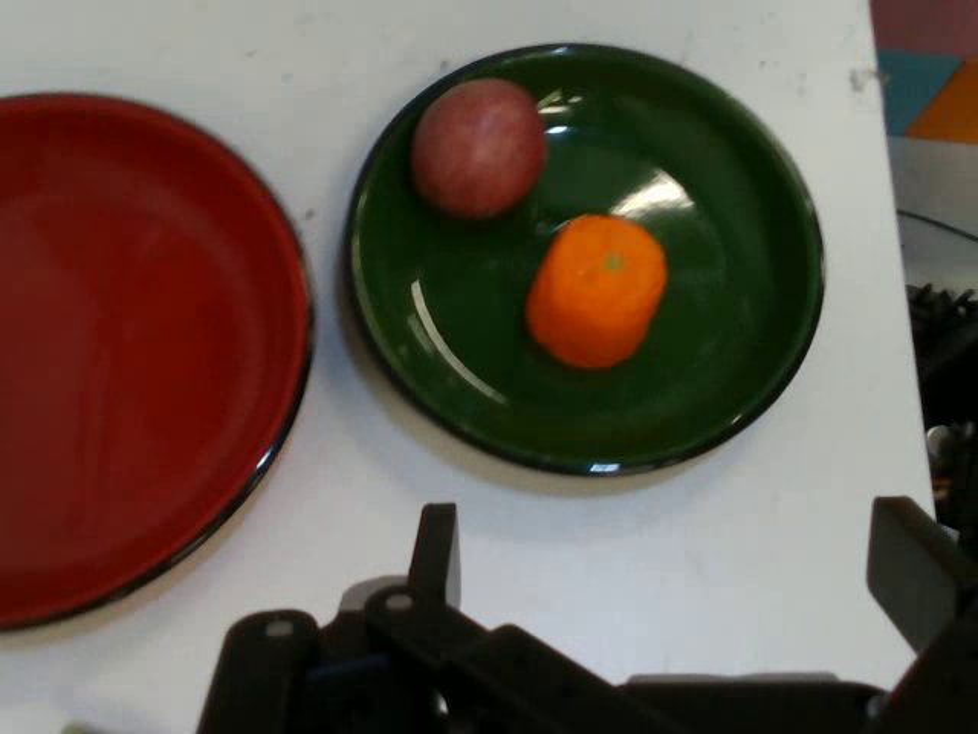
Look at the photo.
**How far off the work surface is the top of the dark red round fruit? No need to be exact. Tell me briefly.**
It reaches 6 centimeters.

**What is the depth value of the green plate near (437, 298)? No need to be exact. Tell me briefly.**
The green plate near (437, 298) sits about 45 centimeters away.

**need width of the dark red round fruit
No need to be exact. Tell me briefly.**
6 centimeters

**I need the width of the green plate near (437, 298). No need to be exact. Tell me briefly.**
Close to 22 centimeters.

